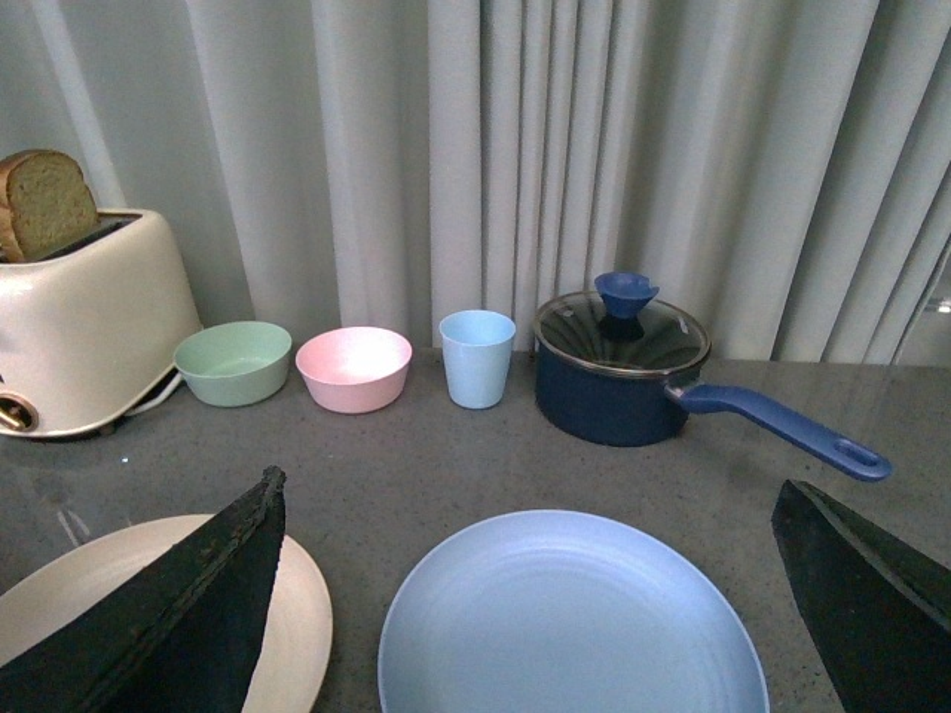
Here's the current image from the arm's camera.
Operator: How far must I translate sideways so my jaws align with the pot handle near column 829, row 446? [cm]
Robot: From here, 24.2 centimeters right.
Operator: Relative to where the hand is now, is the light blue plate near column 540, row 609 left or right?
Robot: Should be right.
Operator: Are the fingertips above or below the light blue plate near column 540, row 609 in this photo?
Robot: In the photo, the fingertips are above the light blue plate near column 540, row 609.
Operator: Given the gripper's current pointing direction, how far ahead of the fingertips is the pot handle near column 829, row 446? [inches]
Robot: 10.1 inches ahead.
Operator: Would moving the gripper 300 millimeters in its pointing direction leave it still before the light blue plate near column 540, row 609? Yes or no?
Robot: No.
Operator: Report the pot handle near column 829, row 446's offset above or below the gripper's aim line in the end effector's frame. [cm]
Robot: Go 18.9 centimeters down.
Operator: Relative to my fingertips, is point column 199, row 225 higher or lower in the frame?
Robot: Point column 199, row 225 is higher in the frame.
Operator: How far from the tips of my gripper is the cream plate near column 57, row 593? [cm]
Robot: Looks like 41.2 centimeters.
